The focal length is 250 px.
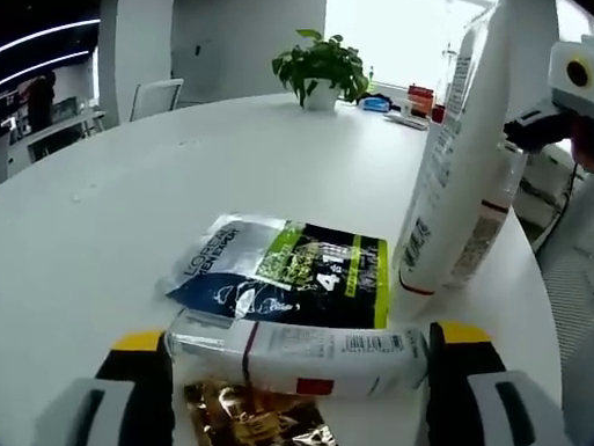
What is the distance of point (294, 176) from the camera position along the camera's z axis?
0.323 m

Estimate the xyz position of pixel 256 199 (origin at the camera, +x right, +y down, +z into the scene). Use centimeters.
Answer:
(-4.4, -2.5, 26.5)

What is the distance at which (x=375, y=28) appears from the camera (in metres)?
1.675

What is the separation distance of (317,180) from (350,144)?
21.2 cm

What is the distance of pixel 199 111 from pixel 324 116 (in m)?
0.450

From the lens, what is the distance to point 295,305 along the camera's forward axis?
153mm

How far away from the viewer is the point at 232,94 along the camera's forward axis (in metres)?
2.606

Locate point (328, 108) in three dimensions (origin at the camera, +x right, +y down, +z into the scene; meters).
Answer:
(0.121, -0.442, 0.869)

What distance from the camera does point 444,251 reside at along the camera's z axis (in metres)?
0.107

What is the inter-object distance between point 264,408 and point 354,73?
929 millimetres

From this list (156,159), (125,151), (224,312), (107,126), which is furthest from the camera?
(107,126)

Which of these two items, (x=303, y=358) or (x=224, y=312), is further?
(x=224, y=312)

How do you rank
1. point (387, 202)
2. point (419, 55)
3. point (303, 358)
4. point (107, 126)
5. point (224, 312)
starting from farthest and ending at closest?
point (107, 126)
point (419, 55)
point (387, 202)
point (224, 312)
point (303, 358)

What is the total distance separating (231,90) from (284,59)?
7.144 feet

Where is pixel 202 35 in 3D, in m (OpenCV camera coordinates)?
(-1.231, -2.406, 2.287)

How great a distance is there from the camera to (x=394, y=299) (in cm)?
14.4

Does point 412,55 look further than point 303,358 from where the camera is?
Yes

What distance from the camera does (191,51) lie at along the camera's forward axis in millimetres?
2454

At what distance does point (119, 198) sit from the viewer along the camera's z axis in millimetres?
253

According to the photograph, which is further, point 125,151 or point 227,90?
point 227,90

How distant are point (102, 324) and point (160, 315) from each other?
48mm

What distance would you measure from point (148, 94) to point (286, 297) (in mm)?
1103

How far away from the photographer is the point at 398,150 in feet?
1.590
